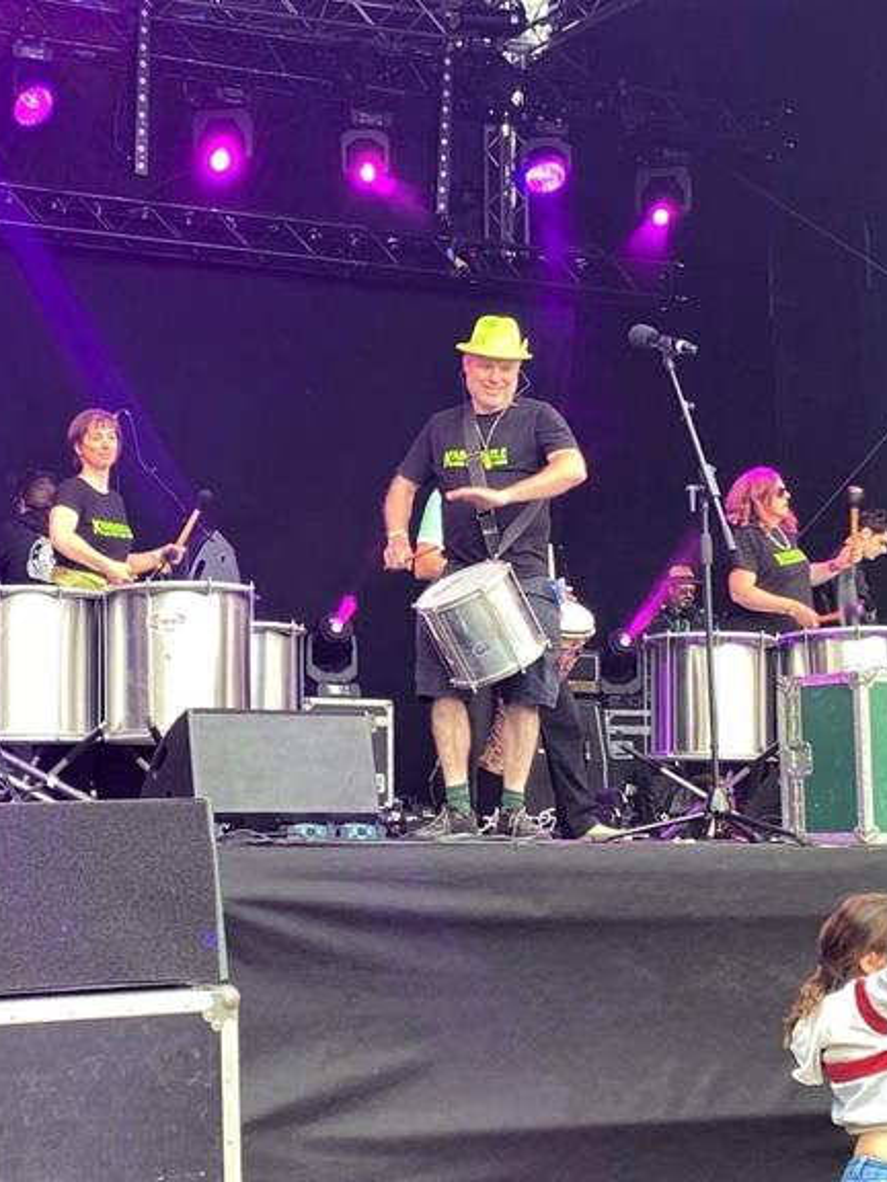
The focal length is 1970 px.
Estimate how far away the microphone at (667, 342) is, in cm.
711.9
